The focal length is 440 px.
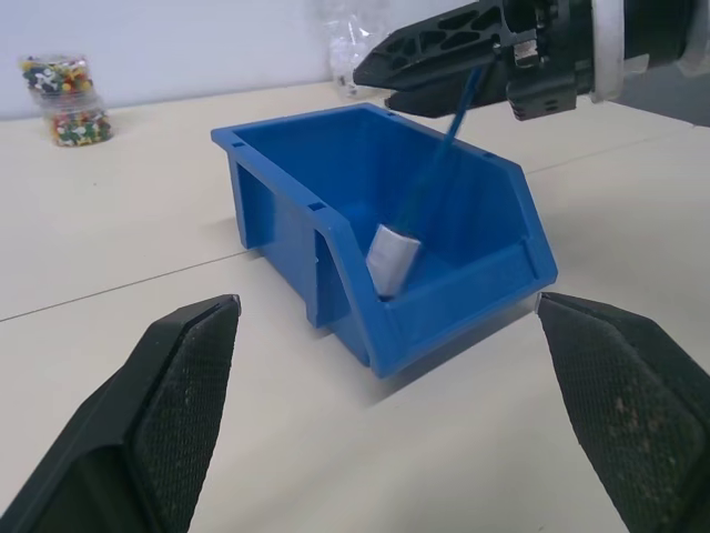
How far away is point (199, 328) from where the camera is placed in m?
0.079

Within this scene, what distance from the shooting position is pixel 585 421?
0.082m

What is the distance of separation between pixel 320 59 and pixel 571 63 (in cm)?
56.8

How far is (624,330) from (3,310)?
1.014ft

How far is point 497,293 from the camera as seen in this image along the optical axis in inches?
8.48

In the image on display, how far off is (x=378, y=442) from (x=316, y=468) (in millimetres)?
29

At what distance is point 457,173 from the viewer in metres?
0.260

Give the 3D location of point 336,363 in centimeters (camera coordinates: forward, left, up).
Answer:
(22.7, 0.9, -4.9)

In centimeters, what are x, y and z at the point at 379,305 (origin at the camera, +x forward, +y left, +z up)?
(18.3, -1.0, -1.6)

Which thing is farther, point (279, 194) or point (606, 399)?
point (279, 194)

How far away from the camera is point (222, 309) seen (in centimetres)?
9.1

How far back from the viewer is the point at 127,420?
0.059 m

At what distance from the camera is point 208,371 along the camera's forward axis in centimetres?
8.1

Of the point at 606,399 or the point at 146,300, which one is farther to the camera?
the point at 146,300

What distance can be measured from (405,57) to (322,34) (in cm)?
53.5

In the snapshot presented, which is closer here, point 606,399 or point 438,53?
point 606,399

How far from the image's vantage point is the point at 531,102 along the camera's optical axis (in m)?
0.187

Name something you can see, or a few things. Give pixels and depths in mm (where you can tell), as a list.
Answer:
- blue cable (458, 114)
- white coupler (393, 258): 261 mm
